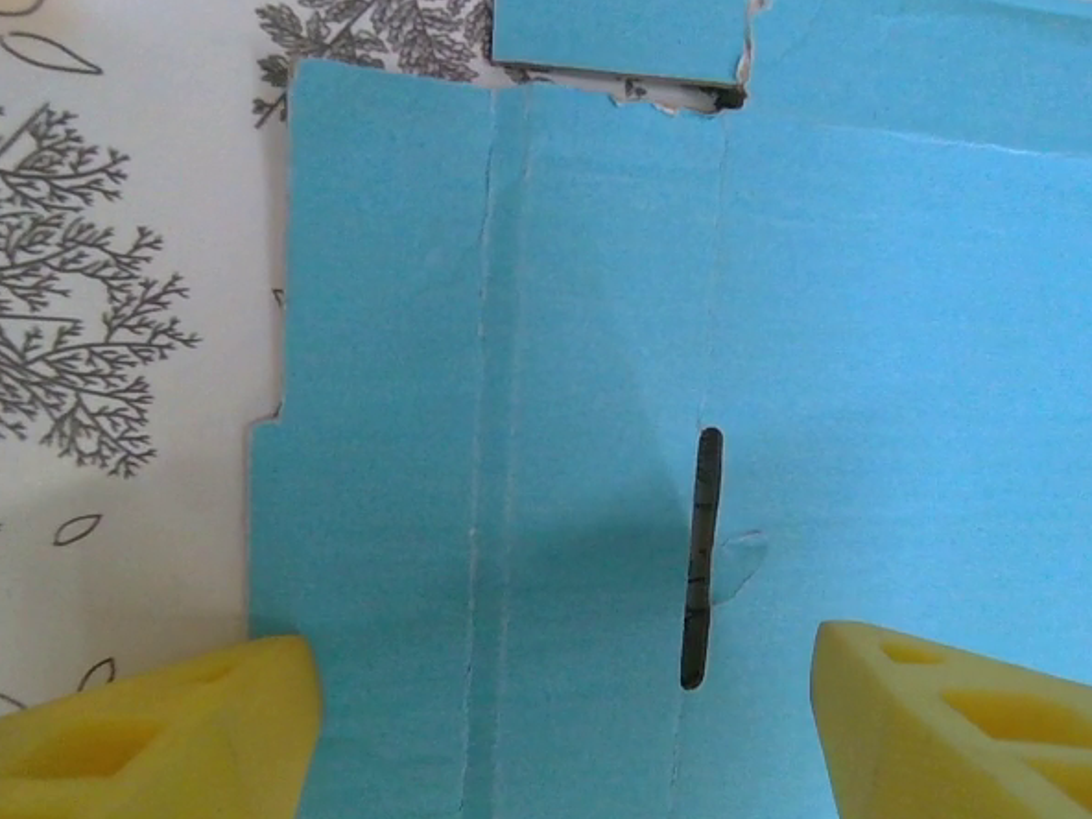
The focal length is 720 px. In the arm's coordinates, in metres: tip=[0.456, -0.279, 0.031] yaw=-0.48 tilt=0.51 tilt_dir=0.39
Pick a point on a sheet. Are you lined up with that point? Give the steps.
Sheet: pixel (869, 288)
Spot straight below the gripper: (536, 638)
Offset right in the image ≈ 0.055 m
Offset up in the image ≈ 0.050 m
Image right, in the arm's axes = (cos(yaw), sin(yaw)) = (cos(-0.48), sin(-0.48)) = (0.887, -0.462)
Image up, in the arm's axes = (-sin(yaw), cos(yaw)) = (0.462, 0.887)
Move = offset right * image right + offset up * image up = 0.055 * (0.887, -0.462) + 0.050 * (0.462, 0.887) = (0.072, 0.019) m
Goal = tip + move = (0.456, -0.279) + (0.072, 0.019) = (0.528, -0.260) m
Distance to move = sqrt(0.072^2 + 0.019^2) = 0.074 m
Lined up (within 0.02 m)? 0.074 >= 0.02, so no
